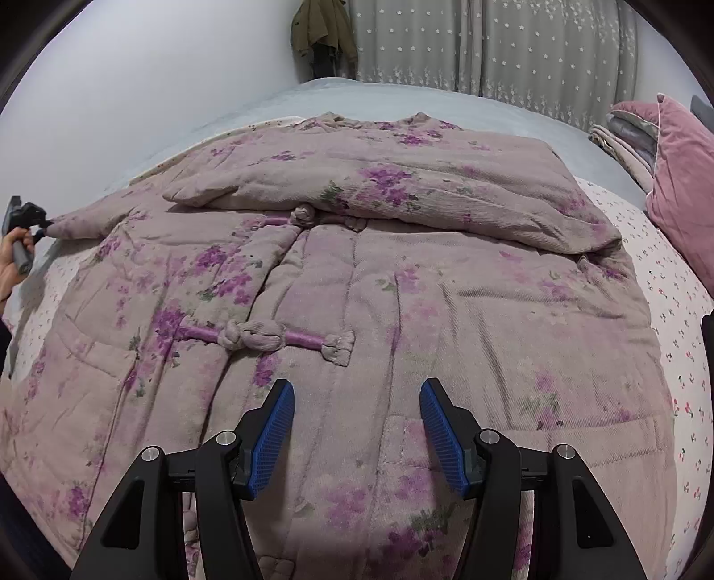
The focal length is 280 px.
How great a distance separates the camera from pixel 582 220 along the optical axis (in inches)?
6.51

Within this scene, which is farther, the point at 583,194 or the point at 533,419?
the point at 583,194

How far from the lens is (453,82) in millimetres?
1503

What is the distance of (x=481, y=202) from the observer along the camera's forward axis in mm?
175

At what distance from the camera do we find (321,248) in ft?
0.605

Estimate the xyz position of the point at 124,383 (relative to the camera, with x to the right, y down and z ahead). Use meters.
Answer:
(-0.145, 0.045, 0.122)

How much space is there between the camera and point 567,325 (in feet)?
0.425

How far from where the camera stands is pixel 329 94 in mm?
826

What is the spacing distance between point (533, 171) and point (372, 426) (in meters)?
0.240

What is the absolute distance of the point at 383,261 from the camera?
171 mm

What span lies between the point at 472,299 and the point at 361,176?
12.0cm

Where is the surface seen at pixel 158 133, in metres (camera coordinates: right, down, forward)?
(-1.135, -1.010, 1.016)

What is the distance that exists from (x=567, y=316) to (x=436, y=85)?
2342 mm

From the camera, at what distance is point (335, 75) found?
5.704 ft

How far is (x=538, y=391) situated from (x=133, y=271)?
301 mm

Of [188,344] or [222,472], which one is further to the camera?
[188,344]

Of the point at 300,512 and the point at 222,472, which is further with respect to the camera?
the point at 300,512
